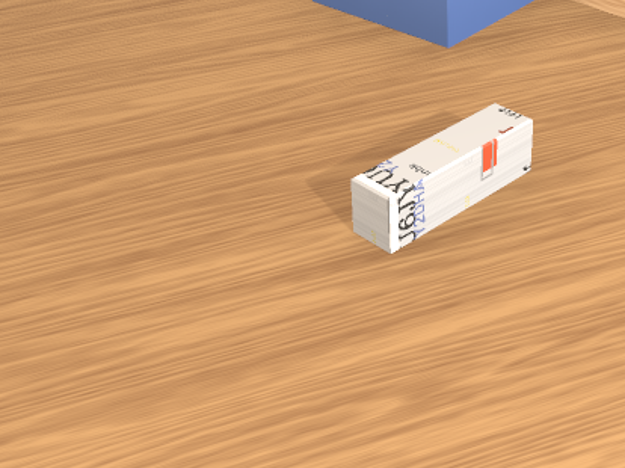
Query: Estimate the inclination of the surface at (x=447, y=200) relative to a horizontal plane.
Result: 90 deg
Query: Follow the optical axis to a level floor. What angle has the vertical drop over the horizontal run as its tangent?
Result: 35 deg
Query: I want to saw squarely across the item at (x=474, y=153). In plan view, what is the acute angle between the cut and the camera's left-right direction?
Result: 52 deg
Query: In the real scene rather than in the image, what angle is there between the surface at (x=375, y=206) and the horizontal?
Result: 90 deg
